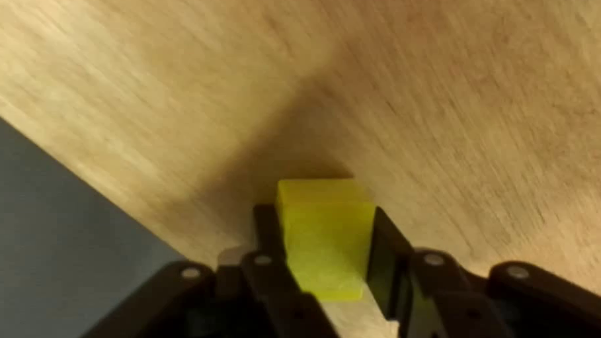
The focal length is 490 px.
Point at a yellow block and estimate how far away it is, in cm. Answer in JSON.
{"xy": [326, 209], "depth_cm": 14.4}
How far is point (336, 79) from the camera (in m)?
0.148
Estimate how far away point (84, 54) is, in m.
0.140
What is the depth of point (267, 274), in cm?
11.9
